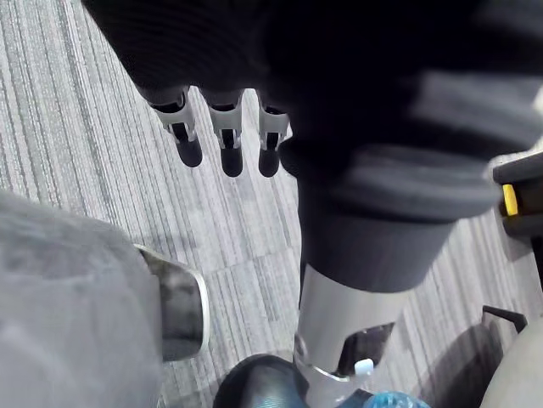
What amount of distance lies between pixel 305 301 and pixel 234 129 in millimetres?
102

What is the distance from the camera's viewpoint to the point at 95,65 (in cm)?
33.6

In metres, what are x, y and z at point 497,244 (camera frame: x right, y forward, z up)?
(0.833, 0.968, -0.123)

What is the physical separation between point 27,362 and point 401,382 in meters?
0.693

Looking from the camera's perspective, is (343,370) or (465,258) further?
(465,258)

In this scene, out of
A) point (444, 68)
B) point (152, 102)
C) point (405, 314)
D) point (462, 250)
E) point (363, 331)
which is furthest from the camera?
point (462, 250)

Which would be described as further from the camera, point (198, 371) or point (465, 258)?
point (465, 258)

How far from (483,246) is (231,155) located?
1.064m

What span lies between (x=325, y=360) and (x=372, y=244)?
44mm

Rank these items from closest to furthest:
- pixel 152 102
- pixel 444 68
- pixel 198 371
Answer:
pixel 444 68
pixel 152 102
pixel 198 371

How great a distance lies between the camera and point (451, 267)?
77.0 centimetres

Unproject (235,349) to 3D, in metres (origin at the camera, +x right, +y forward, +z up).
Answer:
(-0.062, 0.381, -0.204)

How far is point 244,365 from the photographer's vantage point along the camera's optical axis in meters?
0.383

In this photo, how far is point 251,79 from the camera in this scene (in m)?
0.065

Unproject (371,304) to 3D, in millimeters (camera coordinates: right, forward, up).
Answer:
(25, 68, -25)

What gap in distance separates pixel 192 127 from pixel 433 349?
80.4 cm

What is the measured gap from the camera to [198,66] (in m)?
0.069

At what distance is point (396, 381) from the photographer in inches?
22.56

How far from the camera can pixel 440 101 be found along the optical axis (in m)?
0.045

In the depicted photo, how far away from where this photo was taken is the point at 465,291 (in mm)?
793

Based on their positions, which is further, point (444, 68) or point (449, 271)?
point (449, 271)

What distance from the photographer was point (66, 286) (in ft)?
0.404
